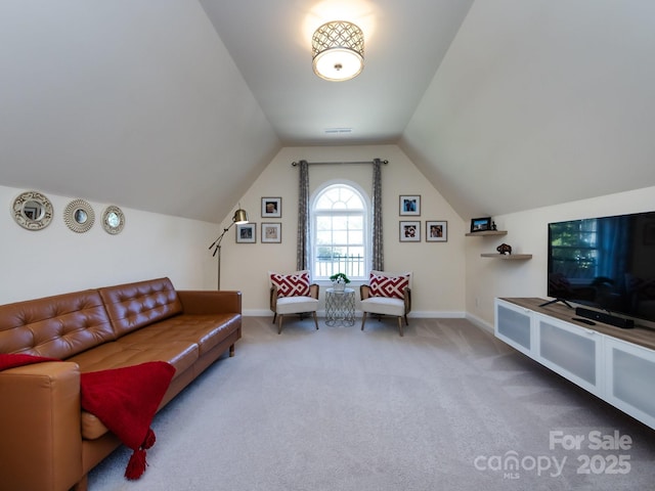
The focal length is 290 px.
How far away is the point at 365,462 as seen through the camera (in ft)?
5.25

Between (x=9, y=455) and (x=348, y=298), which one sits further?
(x=348, y=298)

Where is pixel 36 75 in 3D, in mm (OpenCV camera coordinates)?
(-1588, -929, 1568)

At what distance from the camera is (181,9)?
1.89 metres

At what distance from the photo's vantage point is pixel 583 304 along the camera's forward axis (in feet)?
7.62

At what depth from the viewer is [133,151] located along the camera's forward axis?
246 cm

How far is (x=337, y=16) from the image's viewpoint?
2.12 metres

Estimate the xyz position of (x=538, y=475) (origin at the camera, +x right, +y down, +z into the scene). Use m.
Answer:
(1.11, 1.21, 1.52)

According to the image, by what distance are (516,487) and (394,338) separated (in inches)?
91.2

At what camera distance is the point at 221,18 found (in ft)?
6.92

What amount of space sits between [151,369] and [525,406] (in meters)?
2.58

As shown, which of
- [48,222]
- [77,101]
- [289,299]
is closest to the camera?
[77,101]

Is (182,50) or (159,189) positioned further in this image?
(159,189)

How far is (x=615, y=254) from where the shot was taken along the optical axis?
6.61ft

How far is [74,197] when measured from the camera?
2.41 metres

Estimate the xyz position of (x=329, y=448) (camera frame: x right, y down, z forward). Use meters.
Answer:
(0.01, 1.21, 1.71)

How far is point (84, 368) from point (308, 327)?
2.80 m

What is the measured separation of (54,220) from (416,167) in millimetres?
4602

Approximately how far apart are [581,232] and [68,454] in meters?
3.51

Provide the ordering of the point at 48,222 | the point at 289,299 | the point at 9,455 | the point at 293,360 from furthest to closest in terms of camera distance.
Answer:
the point at 289,299
the point at 293,360
the point at 48,222
the point at 9,455

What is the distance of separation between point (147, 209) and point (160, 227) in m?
0.32

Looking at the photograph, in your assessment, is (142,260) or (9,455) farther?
(142,260)

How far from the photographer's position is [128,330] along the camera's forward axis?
247 centimetres
